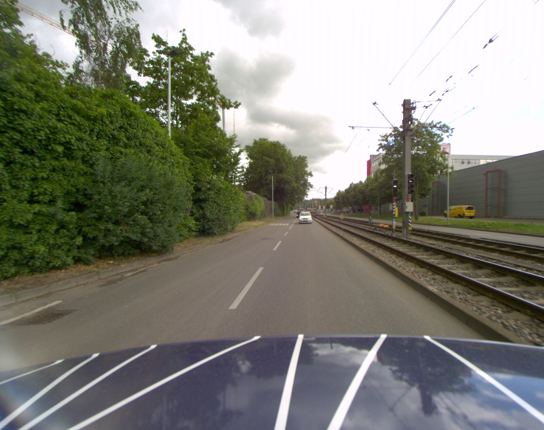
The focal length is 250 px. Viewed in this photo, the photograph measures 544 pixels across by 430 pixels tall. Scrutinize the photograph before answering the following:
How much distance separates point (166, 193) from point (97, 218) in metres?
2.69

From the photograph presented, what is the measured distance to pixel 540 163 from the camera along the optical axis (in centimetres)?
2814

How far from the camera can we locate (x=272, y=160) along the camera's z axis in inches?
1882

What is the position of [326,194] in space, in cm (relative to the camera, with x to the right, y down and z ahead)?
(1357, -506, 5825)

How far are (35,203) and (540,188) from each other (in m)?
46.3

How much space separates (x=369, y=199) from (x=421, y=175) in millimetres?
46280

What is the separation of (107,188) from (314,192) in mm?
53942

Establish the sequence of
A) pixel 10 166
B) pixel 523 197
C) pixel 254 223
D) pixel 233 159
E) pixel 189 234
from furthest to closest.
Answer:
1. pixel 523 197
2. pixel 254 223
3. pixel 233 159
4. pixel 189 234
5. pixel 10 166

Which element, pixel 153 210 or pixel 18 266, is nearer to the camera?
pixel 18 266

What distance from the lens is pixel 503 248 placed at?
888 centimetres

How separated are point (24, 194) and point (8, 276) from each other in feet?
5.25

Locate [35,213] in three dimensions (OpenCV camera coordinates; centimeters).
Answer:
(-479, -3, 570)

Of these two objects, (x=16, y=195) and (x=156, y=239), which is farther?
(x=156, y=239)

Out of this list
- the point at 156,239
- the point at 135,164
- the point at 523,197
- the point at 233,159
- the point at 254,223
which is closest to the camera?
the point at 135,164

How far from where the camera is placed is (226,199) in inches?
593

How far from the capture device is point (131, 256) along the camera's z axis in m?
7.87

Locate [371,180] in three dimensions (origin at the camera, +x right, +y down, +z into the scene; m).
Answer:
(32.39, -11.17, 75.10)

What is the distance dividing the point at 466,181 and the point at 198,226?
49.9 metres

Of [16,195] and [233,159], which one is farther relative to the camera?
[233,159]

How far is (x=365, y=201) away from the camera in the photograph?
76.6 meters

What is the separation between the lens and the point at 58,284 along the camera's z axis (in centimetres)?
595

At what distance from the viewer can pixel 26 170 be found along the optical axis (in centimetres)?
555

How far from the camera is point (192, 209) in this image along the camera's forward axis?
13.4m
